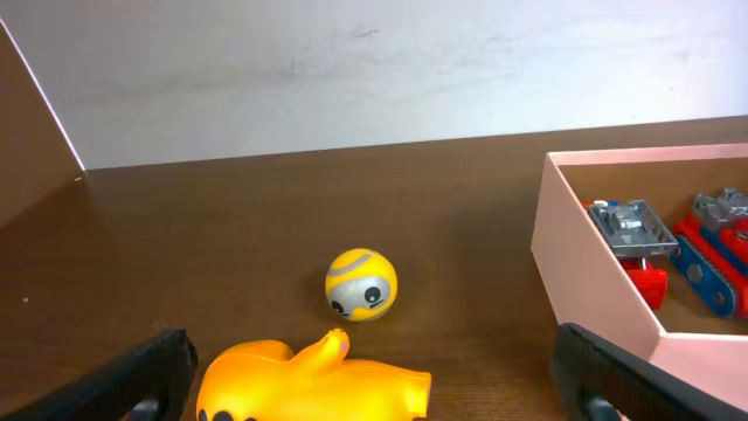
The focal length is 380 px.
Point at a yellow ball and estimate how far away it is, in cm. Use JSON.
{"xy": [362, 278], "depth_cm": 29.4}
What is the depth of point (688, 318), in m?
0.286
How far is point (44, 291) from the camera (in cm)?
40.4
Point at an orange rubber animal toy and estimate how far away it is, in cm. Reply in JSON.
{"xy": [265, 385], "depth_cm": 20.7}
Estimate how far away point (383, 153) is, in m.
0.584
